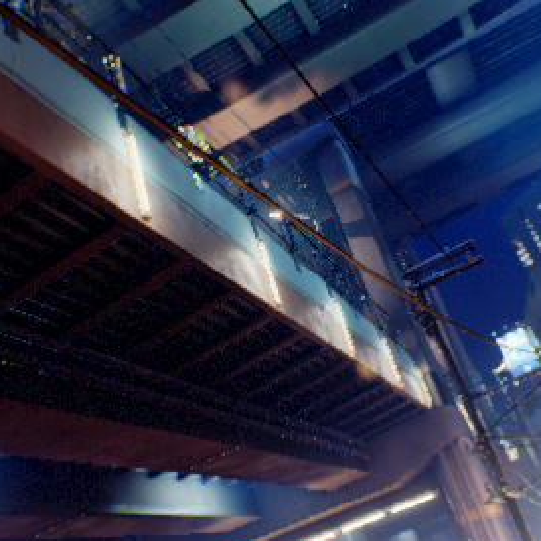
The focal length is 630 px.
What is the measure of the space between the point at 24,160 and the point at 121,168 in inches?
85.2

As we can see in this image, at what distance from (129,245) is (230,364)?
6224 millimetres

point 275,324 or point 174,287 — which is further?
point 275,324

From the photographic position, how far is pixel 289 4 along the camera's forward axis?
84.9ft

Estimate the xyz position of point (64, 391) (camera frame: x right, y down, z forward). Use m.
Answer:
(-3.85, 2.27, 12.29)

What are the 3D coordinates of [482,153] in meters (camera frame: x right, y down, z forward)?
(14.12, -7.82, 40.71)

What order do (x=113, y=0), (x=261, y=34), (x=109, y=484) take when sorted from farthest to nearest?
(x=261, y=34) > (x=113, y=0) > (x=109, y=484)

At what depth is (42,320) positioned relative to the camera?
40.7ft

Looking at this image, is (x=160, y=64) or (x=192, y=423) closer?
(x=192, y=423)

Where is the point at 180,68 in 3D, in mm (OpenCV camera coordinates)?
(-3749, -8656, 26923)

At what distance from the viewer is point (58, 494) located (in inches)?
735

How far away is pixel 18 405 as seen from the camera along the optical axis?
1144 centimetres

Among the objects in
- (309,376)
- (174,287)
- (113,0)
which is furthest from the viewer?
(113,0)

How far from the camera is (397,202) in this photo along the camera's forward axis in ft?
141

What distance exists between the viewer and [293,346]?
56.5 feet

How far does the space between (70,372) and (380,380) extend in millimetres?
12062

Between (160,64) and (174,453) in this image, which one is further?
(160,64)

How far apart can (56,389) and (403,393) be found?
15.0 m

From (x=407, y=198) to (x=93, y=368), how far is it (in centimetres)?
3301

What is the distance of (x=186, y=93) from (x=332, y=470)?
57.3 ft

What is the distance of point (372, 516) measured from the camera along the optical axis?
28445 mm

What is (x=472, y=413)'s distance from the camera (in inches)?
511

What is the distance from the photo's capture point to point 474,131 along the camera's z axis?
36.3 metres
